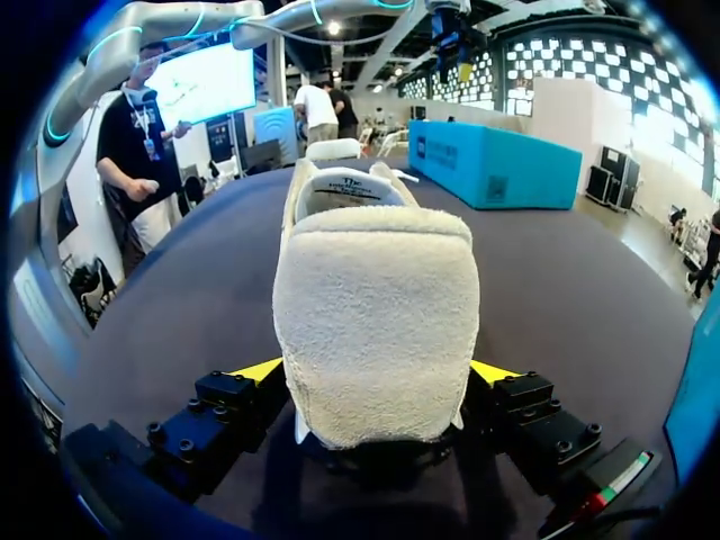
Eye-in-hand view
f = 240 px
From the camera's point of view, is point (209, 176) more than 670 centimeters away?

No

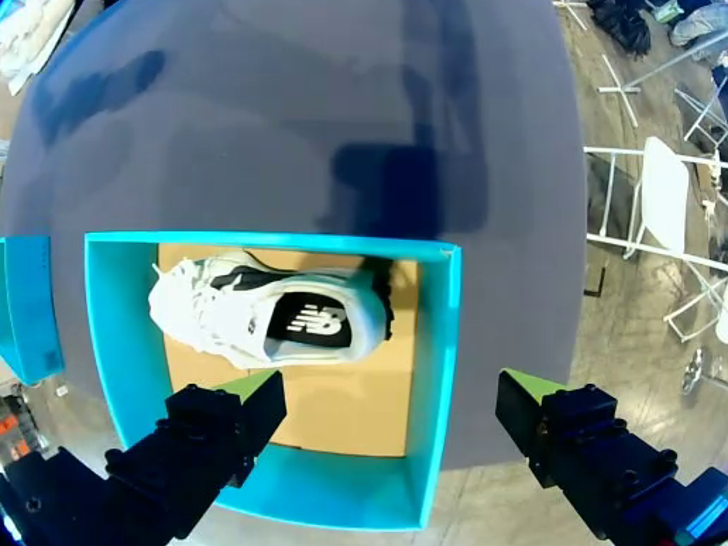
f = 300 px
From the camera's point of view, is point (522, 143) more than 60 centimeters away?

No

